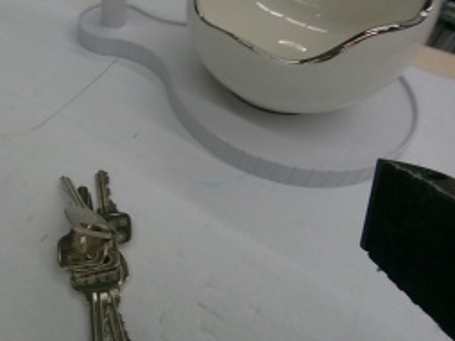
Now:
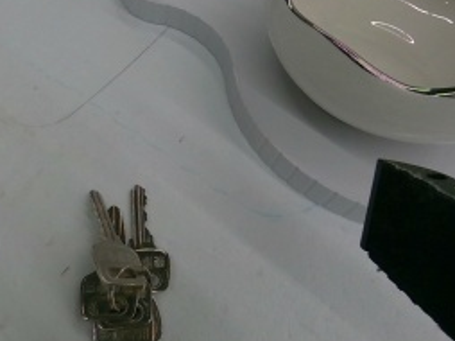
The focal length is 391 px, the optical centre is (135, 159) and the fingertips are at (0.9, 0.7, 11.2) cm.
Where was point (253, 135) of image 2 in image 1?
[192, 126]
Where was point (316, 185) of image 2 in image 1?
[244, 155]
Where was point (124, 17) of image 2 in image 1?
[82, 52]
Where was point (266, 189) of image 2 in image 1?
[206, 165]
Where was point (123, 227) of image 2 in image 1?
[91, 201]
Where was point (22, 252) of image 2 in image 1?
[6, 226]
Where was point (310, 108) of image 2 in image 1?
[237, 103]
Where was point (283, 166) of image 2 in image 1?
[217, 145]
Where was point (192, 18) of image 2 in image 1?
[137, 47]
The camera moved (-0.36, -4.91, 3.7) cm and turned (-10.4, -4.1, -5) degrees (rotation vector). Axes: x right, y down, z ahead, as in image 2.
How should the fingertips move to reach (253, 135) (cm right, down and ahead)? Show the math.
Match in image 1: (192, 126)
Lens distortion: small
Corrected for the turn = (192, 126) rotated by (10.4, 4.1, 5) degrees = (229, 58)
Shift in y = 58 - 135 = -77 px
Pixels from centre = 58 - 159 = -101 px
Depth = (focal length · move down - pixels from centre · move ahead) / shift = (391 · (-4.91) - (-101) · 3.7) / (-77) = (-1919.81 - (-373.7)) / (-77) = -1546.11 / (-77) = 20.1 cm
Right of the camera = (x - centre x) · depth / focal length = (253 - 135) · 20.1 / 391 = 6.1 cm
Down from the camera = (y - centre y) · depth / focal length = (135 - 159) · 20.1 / 391 = -1.2 cm
From the fingertips = (right, down, depth) - fingertips = (6.1, -1.2, 20.1) - (0.9, 0.7, 11.2) = (5.2, -1.9, 8.9) cm
Would closing now pinch that exact spot? no
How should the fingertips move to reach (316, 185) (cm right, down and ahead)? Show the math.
Match in image 1: (244, 155)
Lens distortion: small
Corrected for the turn = (244, 155) rotated by (10.4, 4.1, 5) degrees = (280, 93)
Shift in y = 93 - 185 = -92 px
Pixels from centre = 93 - 159 = -66 px
Depth = (focal length · move down - pixels from centre · move ahead) / shift = (391 · (-4.91) - (-66) · 3.7) / (-92) = (-1919.81 - (-244.2)) / (-92) = -1675.61 / (-92) = 18.2 cm
Right of the camera = (x - centre x) · depth / focal length = (316 - 135) · 18.2 / 391 = 8.4 cm
Down from the camera = (y - centre y) · depth / focal length = (185 - 159) · 18.2 / 391 = 1.2 cm
From the fingertips = (right, down, depth) - fingertips = (8.4, 1.2, 18.2) - (0.9, 0.7, 11.2) = (7.5, 0.5, 7.0) cm
Would closing now pinch that exact spot? no
